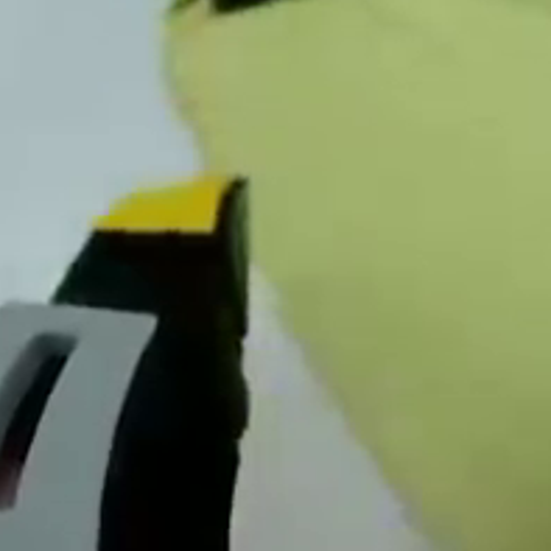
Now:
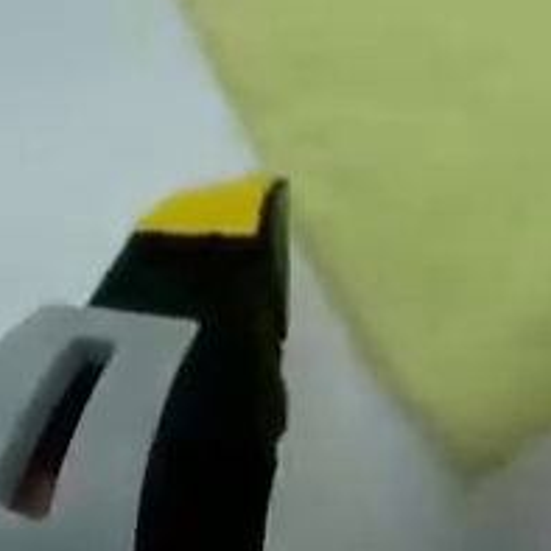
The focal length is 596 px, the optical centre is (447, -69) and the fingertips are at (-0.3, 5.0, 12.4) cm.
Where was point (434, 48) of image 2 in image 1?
[485, 227]
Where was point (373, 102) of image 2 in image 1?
[420, 289]
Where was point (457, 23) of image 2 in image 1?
[508, 196]
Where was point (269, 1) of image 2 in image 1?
[313, 197]
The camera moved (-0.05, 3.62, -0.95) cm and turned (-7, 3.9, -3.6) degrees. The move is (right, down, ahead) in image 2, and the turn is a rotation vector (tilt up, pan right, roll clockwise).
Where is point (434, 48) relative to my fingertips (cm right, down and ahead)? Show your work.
Same point in image 1: (485, 227)
Lens distortion: too large to triangulate
Depth by eye ≈ 19.7 cm
Right of the camera = (x − centre x) × depth / focal length = (434 − 447) × 19.7 / 596 = -0.4 cm
Down from the camera = (y − centre y) × depth / focal length = (48 − (-69)) × 19.7 / 596 = 3.9 cm
Offset = (right, down, depth) − fingertips = (-0.4, 3.9, 19.7) − (-0.3, 5.0, 12.4) = (-0.1, -1.1, 7.3) cm
Between the fingers? no
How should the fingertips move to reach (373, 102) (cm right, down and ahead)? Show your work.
Same point in image 1: (420, 289)
Lens distortion: too large to triangulate
Depth by eye ≈ 17.2 cm
Right of the camera ≈ -2.2 cm
Down from the camera ≈ 5.1 cm
Offset = (right, down, depth) − fingertips = (-2.2, 5.1, 17.2) − (-0.3, 5.0, 12.4) = (-1.9, 0.1, 4.8) cm
Between the fingers? no
